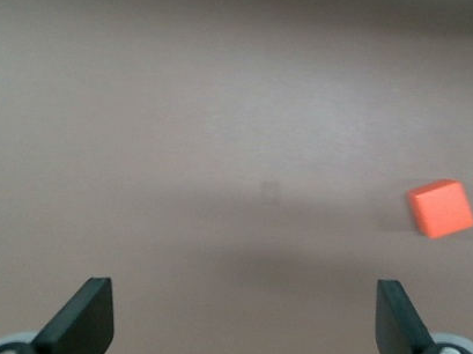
[request] The red block at 441,208 — how far ahead of the fingertips along the approach axis? A rough figure will do.
[reply] 31 cm
[request] Sideways, where's the red block at 441,208 compared to the fingertips? A rough figure will do.
[reply] 19 cm right
